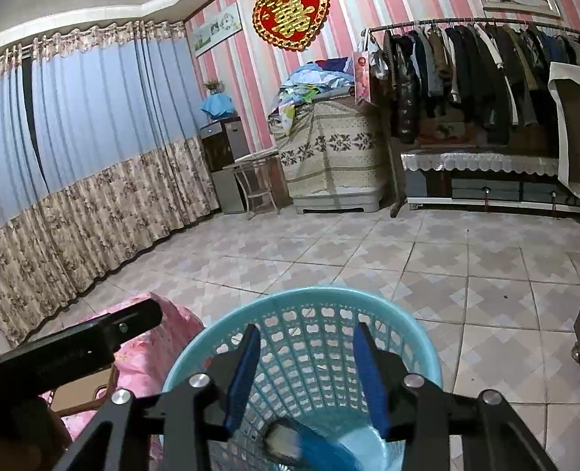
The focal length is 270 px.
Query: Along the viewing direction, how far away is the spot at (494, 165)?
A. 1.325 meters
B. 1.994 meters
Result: A. 1.325 meters
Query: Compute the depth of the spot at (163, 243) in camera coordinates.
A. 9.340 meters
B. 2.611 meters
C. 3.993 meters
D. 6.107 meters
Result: B. 2.611 meters
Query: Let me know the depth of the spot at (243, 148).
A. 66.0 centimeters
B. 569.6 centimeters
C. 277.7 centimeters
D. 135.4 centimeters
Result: C. 277.7 centimeters
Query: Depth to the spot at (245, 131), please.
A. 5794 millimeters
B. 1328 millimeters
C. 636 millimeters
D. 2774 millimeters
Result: D. 2774 millimeters
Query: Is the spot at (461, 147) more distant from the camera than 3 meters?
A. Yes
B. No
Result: B. No
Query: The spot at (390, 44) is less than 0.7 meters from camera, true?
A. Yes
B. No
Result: B. No
